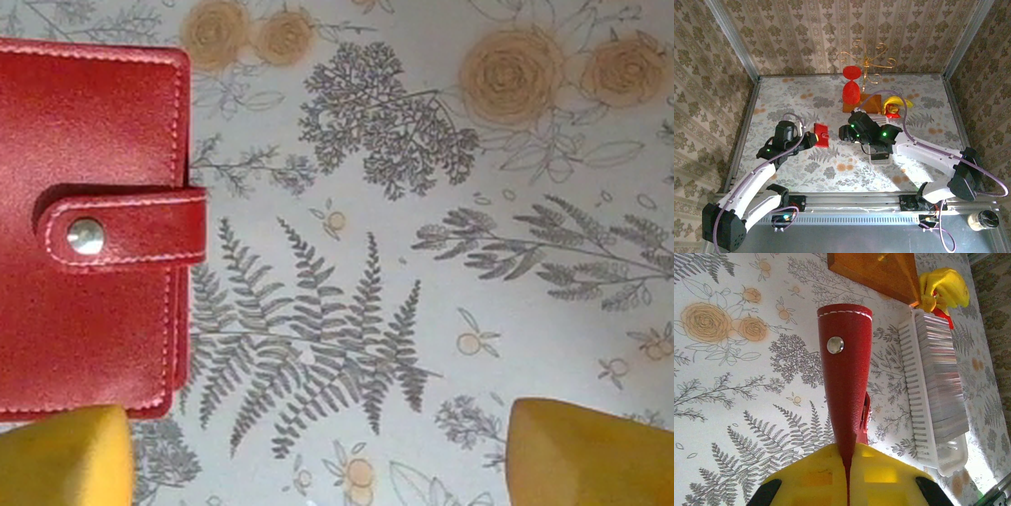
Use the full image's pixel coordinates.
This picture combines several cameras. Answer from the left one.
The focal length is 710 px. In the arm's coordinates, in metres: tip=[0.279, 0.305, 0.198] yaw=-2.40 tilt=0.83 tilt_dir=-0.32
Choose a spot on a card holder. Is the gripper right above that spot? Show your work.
Card holder: pixel (35, 223)
Spot straight below the gripper: (555, 383)
Gap right in the picture ~ -0.107 m
Gap up in the picture ~ 0.046 m
Picture right, in the arm's axes = (cos(yaw), sin(yaw)) = (cos(-2.40), sin(-2.40)) = (-0.737, -0.675)
Picture up, in the arm's axes = (-sin(yaw), cos(yaw)) = (0.675, -0.737)
Move = gap right * picture right + gap up * picture up = -0.107 * (-0.737, -0.675) + 0.046 * (0.675, -0.737) = (0.110, 0.038) m
New position = tip + move = (0.279, 0.305) + (0.110, 0.038) = (0.389, 0.343) m
Distance to move = sqrt(0.110**2 + 0.038**2) = 0.116 m
Lined up (within 0.02 m)? 0.116 >= 0.02, so no
